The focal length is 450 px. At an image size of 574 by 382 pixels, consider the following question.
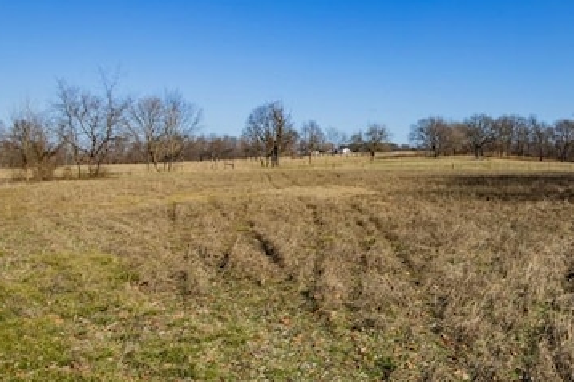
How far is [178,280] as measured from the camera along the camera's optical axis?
10166 mm

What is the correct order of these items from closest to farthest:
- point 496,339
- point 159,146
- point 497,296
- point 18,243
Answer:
point 496,339
point 497,296
point 18,243
point 159,146

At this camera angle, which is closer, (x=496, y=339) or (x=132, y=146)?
(x=496, y=339)

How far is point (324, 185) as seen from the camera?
33.4 metres

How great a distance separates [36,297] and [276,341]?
15.9 ft

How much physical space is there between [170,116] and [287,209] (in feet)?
166

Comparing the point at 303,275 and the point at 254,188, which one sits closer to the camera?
the point at 303,275

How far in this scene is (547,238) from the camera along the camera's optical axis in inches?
461

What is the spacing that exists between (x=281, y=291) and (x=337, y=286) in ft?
3.79

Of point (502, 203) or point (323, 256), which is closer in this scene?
point (323, 256)

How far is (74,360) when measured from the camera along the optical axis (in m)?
6.50

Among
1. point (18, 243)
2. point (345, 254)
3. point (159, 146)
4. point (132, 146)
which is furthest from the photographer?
point (132, 146)

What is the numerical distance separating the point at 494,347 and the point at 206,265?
7.14 m

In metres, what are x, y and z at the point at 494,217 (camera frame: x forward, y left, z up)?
(15.52, -7.68, -1.00)

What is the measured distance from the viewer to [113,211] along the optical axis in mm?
20992

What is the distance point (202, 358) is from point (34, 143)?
47269 mm

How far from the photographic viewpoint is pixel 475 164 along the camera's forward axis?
63.4 meters

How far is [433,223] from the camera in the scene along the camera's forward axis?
576 inches

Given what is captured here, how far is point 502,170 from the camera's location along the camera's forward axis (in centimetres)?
4669

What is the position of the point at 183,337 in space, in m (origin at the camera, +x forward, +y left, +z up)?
(7.19, 1.48, -2.19)

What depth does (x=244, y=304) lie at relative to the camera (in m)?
8.66

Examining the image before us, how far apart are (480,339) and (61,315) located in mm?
6751

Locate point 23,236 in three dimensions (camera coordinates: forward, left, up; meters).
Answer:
(15.13, 7.73, -1.33)
